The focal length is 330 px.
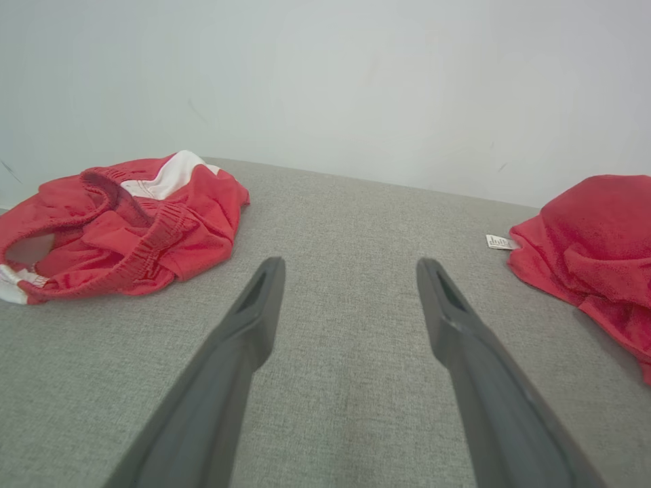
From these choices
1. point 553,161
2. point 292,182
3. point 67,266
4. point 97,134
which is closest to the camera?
point 67,266

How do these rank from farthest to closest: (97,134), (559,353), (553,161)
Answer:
(97,134), (553,161), (559,353)

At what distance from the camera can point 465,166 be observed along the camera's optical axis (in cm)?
61.8

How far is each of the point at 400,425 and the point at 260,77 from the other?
595mm

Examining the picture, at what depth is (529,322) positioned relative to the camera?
0.23 m

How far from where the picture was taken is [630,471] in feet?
0.52

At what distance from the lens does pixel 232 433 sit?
0.06 meters

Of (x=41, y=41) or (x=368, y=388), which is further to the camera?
(x=41, y=41)

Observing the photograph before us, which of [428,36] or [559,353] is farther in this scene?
[428,36]

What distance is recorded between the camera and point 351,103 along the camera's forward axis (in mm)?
591

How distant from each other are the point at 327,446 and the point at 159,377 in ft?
0.34

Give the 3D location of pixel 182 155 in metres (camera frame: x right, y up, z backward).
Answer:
(-0.136, 0.084, -0.319)

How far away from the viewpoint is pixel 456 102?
0.57 metres

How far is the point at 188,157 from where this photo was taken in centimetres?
31.8

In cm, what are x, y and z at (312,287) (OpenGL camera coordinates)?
(-1.0, -3.3, -25.3)

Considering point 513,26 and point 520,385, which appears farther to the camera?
point 513,26

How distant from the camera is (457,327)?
0.08 meters

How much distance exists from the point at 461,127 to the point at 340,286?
471mm

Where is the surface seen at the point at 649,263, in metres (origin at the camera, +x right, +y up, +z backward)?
(0.238, -0.014, -0.223)

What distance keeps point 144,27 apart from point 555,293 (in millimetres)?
726

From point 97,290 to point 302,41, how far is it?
512 mm

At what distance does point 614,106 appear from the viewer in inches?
20.87

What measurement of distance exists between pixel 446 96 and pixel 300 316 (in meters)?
0.51
